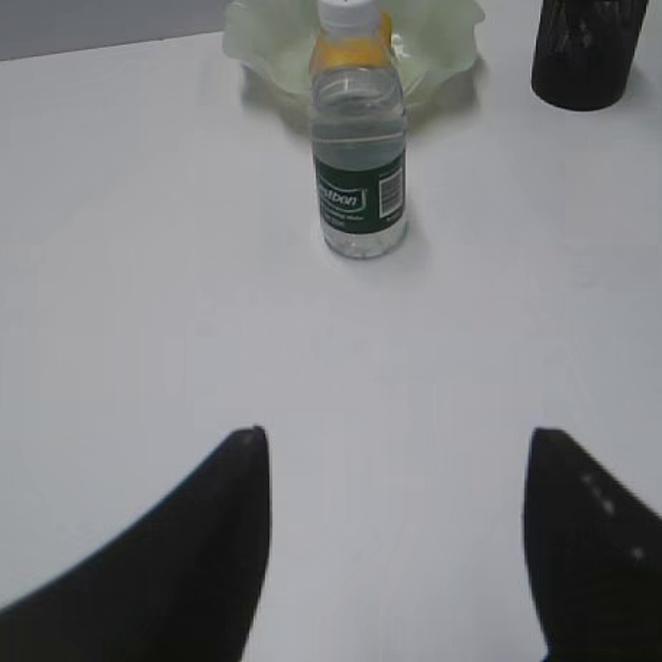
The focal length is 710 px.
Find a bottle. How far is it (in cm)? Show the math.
Position in the image: (358, 105)
Endpoints: (312, 119), (404, 118)
Span in the image = √((404 - 312)² + (119 - 118)²) = 92 px
True span ≈ 5.3 cm
Depth = focal length · true span / span in the image = 710 · 5.3 / 92 = 40.9 cm
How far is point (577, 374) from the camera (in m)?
0.414
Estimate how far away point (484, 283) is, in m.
0.462
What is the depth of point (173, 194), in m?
0.523
